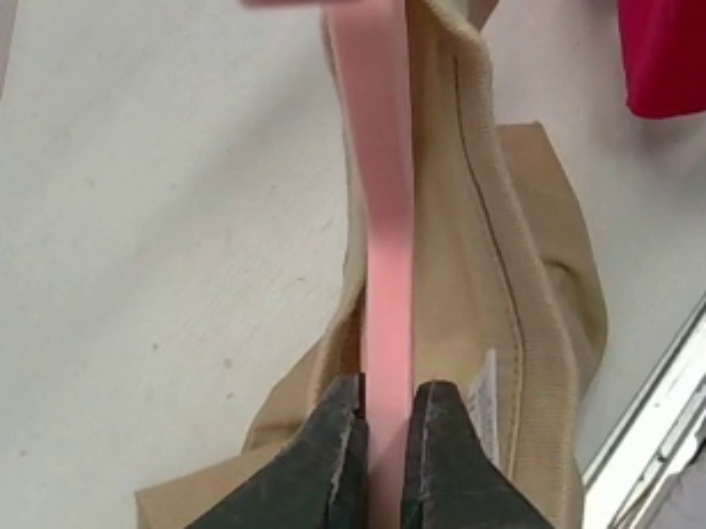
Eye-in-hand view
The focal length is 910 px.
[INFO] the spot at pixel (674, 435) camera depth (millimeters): 496
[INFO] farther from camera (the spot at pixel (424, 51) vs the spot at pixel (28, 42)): spot at pixel (28, 42)
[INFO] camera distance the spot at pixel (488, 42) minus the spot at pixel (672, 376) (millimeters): 87
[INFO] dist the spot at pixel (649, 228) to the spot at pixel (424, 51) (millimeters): 407
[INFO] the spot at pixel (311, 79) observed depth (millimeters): 597
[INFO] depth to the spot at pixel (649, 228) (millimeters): 537
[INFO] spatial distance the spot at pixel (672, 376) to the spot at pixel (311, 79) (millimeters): 294
